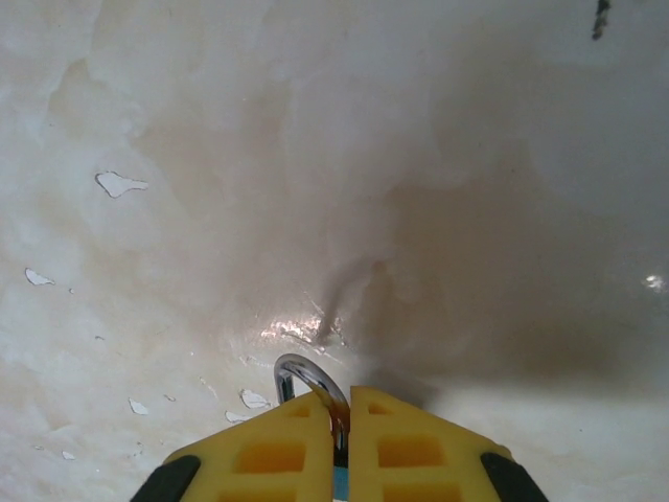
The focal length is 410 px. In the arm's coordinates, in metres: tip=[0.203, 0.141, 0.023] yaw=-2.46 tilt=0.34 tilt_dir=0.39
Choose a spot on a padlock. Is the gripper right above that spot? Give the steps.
Padlock: at (303, 371)
Spot straight below the gripper: (355, 372)
Gap right in the image ≈ -0.009 m
Gap up in the image ≈ 0.008 m
Image right, in the arm's axes = (cos(yaw), sin(yaw)) = (cos(-2.46), sin(-2.46)) = (-0.777, -0.630)
Image up, in the arm's axes = (-sin(yaw), cos(yaw)) = (0.630, -0.777)
Move = gap right × image right + gap up × image up = -0.009 × (-0.777, -0.630) + 0.008 × (0.630, -0.777) = (0.012, -0.001) m
Goal = tip + move = (0.203, 0.141) + (0.012, -0.001) = (0.215, 0.140) m
Length of the move = √(0.012² + (-0.001)²) = 0.012 m
Lined up (within 0.02 m)? 0.012 < 0.02, so yes
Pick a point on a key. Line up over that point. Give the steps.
Key: at (601, 17)
Spot straight below the gripper: (355, 372)
Gap right in the image ≈ 0.041 m
Gap up in the image ≈ 0.079 m
Image right, in the arm's axes = (cos(yaw), sin(yaw)) = (cos(-2.46), sin(-2.46)) = (-0.777, -0.630)
Image up, in the arm's axes = (-sin(yaw), cos(yaw)) = (0.630, -0.777)
Move = gap right × image right + gap up × image up = 0.041 × (-0.777, -0.630) + 0.079 × (0.630, -0.777) = (0.018, -0.087) m
Goal = tip + move = (0.203, 0.141) + (0.018, -0.087) = (0.221, 0.054) m
Length of the move = √(0.018² + (-0.087)²) = 0.089 m
Already lined up (within 0.02 m)? 0.089 ≥ 0.02, so no
